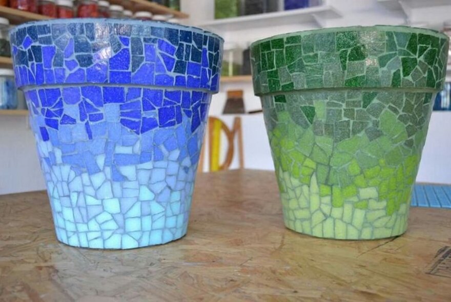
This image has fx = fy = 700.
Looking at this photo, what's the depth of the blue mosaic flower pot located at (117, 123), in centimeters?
About 77.9 centimeters from the camera.
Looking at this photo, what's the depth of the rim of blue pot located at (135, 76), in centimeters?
About 77.3 centimeters from the camera.
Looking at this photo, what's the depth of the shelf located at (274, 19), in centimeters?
About 213.5 centimeters from the camera.
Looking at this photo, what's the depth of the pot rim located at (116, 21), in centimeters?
About 77.0 centimeters from the camera.
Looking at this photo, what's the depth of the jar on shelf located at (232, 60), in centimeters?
About 224.4 centimeters from the camera.
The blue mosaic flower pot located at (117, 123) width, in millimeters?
About 256 millimeters across.
